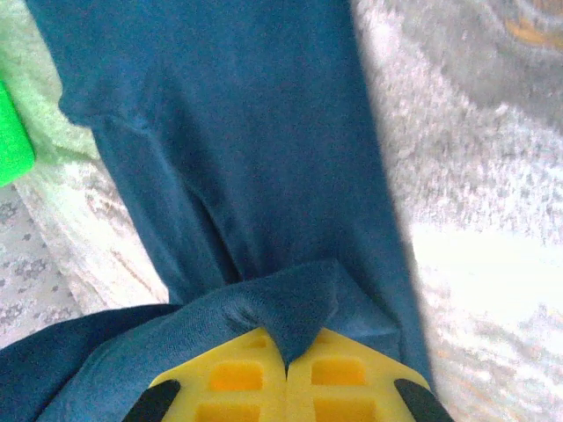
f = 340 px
Q1. Work out how far the blue t-shirt near (237, 132) is from the camera's viewpoint.
A1. 0.155 m

Q2. At what distance from the camera does the spot at pixel (156, 166) appear?
A2. 0.211 m

Q3. Which is farther from the spot the photo was taken from, the spot at pixel (121, 83) or the spot at pixel (68, 220)?
A3. the spot at pixel (68, 220)

